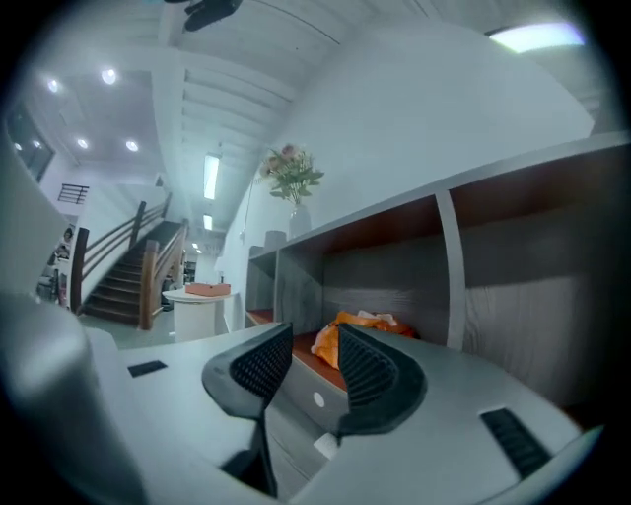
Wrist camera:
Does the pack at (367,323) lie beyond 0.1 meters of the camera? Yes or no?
yes
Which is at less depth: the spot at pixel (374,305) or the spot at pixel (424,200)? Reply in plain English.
Between the spot at pixel (374,305) and the spot at pixel (424,200), the one that comes first in depth is the spot at pixel (424,200).
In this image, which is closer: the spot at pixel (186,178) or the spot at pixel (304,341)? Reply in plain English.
In the depth comparison of the spot at pixel (186,178) and the spot at pixel (304,341), the closer one is the spot at pixel (304,341).
